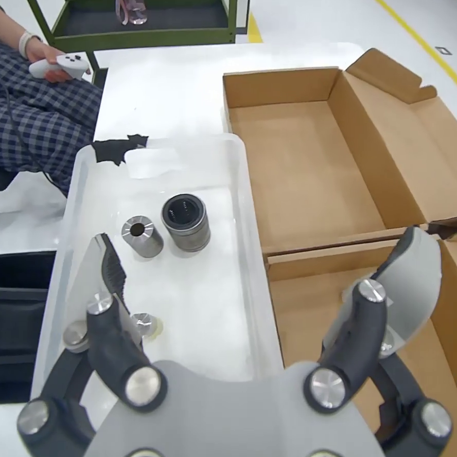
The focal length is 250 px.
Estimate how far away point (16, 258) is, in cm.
56.2
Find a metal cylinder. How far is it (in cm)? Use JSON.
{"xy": [141, 236], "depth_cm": 29.1}
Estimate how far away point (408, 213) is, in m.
0.314
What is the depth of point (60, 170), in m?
0.574
